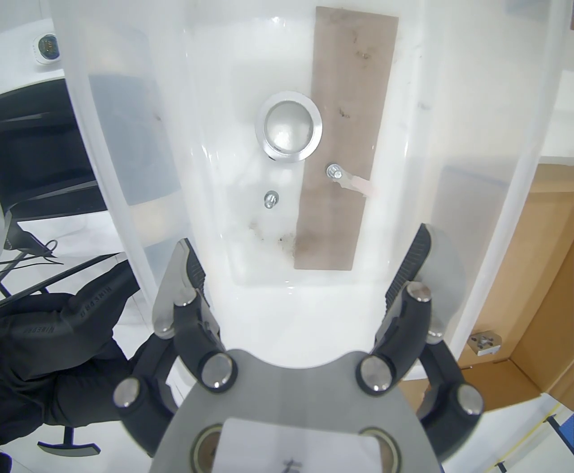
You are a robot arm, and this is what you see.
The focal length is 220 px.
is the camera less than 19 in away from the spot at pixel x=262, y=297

Yep

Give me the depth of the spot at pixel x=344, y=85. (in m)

Approx. 0.161 m

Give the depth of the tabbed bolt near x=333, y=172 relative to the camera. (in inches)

Approx. 7.3 in

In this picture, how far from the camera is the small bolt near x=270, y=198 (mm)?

Approx. 188 mm

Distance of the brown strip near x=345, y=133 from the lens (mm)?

Approx. 176 mm

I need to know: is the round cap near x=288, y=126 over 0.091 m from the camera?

Yep

